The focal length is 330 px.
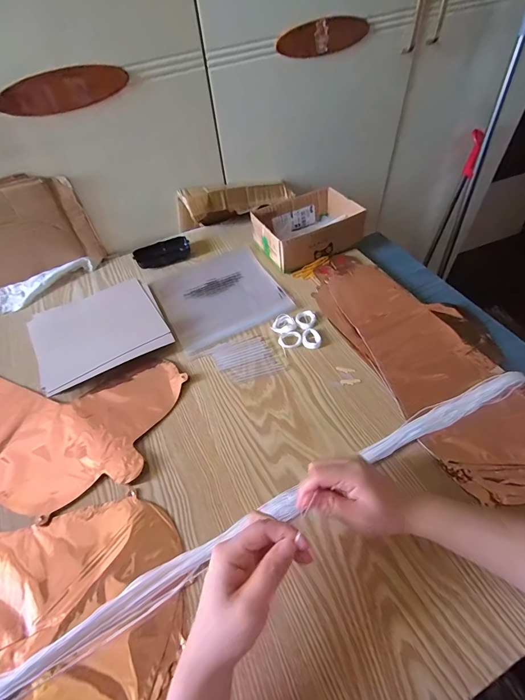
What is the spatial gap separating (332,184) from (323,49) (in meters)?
0.284

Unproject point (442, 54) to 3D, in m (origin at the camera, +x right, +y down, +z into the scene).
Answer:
(0.471, -0.772, 0.860)

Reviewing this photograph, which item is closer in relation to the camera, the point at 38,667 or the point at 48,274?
the point at 38,667

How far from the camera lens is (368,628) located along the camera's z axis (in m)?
0.307

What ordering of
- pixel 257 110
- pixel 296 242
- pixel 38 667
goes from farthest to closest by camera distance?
pixel 257 110, pixel 296 242, pixel 38 667

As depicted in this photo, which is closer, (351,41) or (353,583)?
(353,583)

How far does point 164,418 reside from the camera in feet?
1.491

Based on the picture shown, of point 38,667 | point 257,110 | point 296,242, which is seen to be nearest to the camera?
point 38,667

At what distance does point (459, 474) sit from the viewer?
1.256ft

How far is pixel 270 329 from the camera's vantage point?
1.771ft

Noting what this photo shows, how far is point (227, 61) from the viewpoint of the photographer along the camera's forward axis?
0.580 metres

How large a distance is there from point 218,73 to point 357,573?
775 mm

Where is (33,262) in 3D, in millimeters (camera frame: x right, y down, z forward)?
(-451, -173, 649)

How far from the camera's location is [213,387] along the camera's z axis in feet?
1.571

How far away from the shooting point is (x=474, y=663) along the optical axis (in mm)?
289

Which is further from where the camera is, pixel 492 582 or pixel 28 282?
pixel 28 282

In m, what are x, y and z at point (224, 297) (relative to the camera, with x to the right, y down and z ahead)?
(-0.078, -0.109, 0.681)

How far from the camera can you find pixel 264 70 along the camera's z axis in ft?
1.956

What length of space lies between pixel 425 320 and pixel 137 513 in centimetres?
49.3

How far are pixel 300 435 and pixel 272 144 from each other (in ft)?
2.038

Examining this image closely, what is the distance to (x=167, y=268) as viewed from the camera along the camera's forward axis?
66.3 cm

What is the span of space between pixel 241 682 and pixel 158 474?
0.213m

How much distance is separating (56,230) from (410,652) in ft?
2.628
